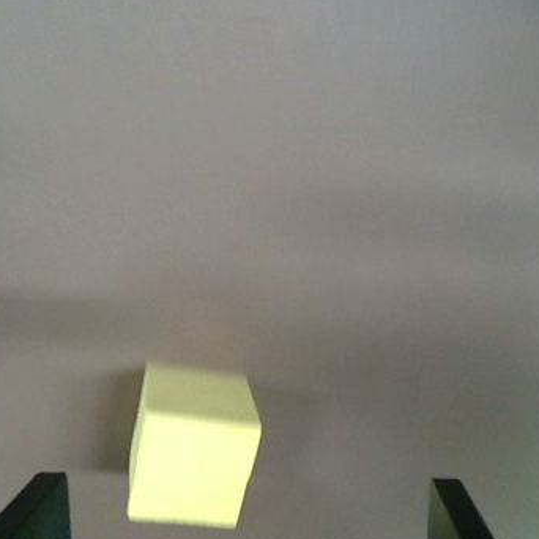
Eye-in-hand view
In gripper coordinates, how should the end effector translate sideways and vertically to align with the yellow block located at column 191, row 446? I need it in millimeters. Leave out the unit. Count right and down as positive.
-39, 35
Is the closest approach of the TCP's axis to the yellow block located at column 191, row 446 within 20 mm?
no
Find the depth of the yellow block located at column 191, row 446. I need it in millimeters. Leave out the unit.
306
